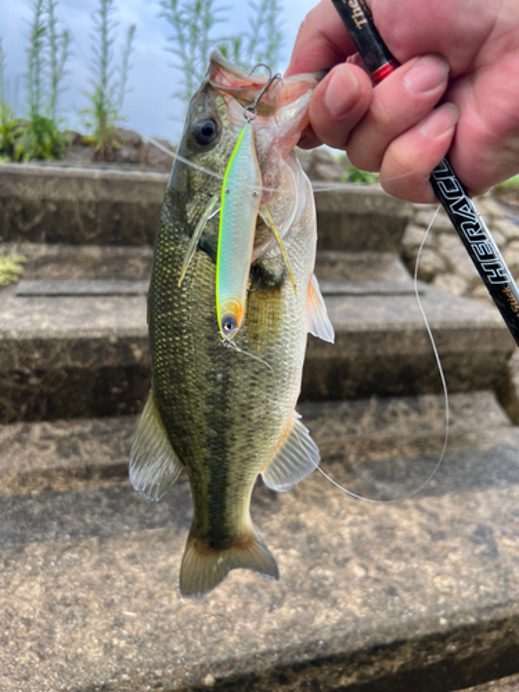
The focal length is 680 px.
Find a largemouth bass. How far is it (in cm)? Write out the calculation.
Position in the image: (267, 352)
Opposite edges: (209, 588), (247, 74)
Size in the image = √((247 − 209)² + (588 − 74)²) = 515 px
Real size ≈ 21.5 cm
Distance = focal length × real size / size in the image = 680 × 21.5 / 515 = 28.4 cm
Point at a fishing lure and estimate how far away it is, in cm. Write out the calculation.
Position in the image: (237, 226)
Opposite edges: (226, 339), (256, 65)
Size in the image = √((256 − 226)² + (339 − 65)²) = 276 px
Real size ≈ 9.6 cm
Distance = focal length × real size / size in the image = 680 × 9.6 / 276 = 23.7 cm
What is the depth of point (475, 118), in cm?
26.7
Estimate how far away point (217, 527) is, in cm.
32.0
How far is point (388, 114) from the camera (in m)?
0.263
